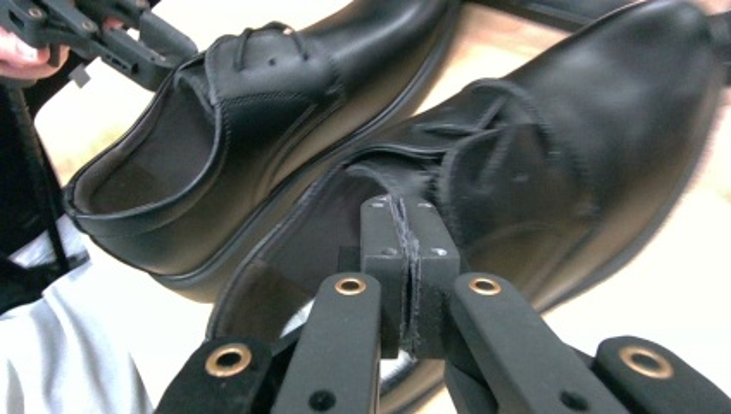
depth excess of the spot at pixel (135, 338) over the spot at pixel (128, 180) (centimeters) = 3.9
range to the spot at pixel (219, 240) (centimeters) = 21.4
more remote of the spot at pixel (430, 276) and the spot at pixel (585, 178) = spot at pixel (585, 178)
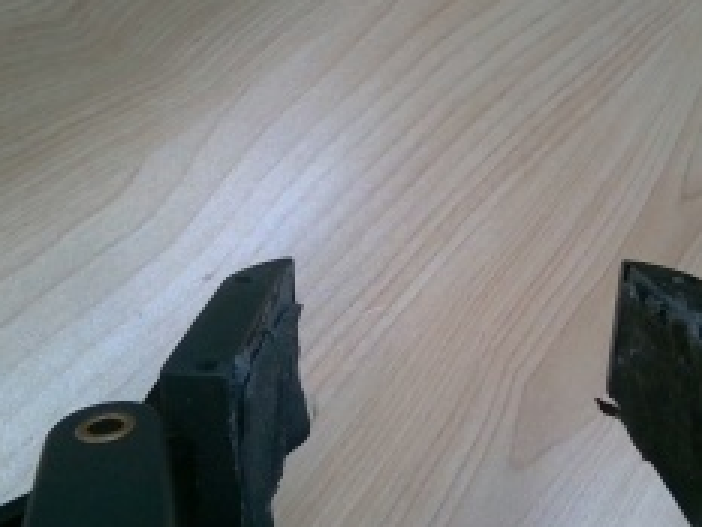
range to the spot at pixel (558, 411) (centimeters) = 18.5
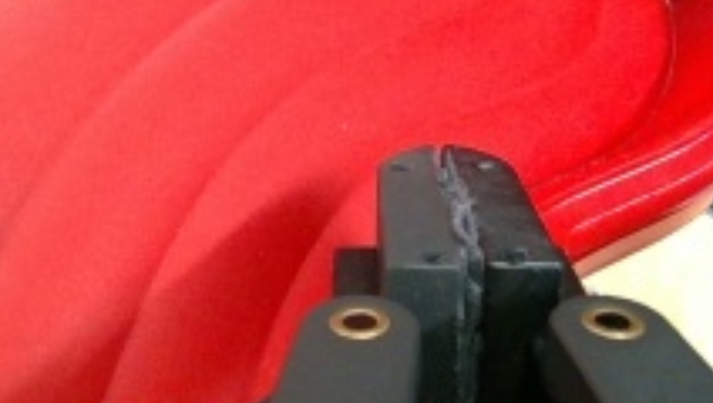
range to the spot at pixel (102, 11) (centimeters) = 11.0
